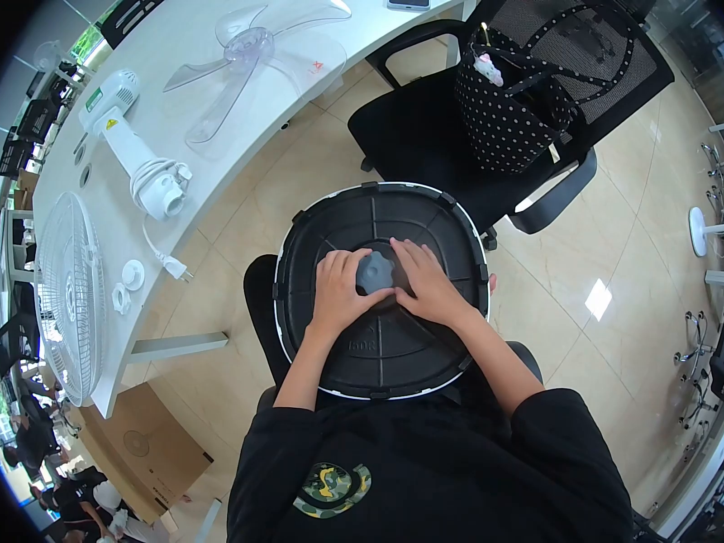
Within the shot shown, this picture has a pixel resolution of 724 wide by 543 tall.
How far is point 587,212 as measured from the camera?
1.05 m

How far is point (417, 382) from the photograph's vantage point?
43.3 cm

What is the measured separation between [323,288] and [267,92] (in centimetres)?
33.6

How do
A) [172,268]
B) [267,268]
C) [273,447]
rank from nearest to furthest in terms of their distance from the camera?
[273,447], [172,268], [267,268]

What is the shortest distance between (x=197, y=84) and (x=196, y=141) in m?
0.14

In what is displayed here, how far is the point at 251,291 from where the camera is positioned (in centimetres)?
58.5

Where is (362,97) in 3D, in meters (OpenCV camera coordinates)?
(-0.010, -0.864, 1.182)

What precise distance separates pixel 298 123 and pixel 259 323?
3.314ft

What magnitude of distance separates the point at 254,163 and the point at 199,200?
0.95 meters

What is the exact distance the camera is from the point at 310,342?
1.412 ft

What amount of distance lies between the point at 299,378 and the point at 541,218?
0.53 metres

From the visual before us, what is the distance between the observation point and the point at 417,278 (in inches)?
17.08

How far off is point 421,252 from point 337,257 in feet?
0.47

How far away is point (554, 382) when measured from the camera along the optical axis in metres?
1.06

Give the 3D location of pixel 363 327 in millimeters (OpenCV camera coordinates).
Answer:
(2, 101, 494)

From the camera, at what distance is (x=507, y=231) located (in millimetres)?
1081

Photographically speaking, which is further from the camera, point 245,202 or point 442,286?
point 245,202

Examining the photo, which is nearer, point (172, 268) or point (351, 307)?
point (172, 268)

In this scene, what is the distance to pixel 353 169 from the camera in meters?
1.14

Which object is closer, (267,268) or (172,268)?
(172,268)

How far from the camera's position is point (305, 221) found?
1.786 feet

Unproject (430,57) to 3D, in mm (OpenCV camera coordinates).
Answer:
(310, -1049, 1026)

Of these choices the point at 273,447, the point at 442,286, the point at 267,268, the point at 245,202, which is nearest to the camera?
the point at 273,447
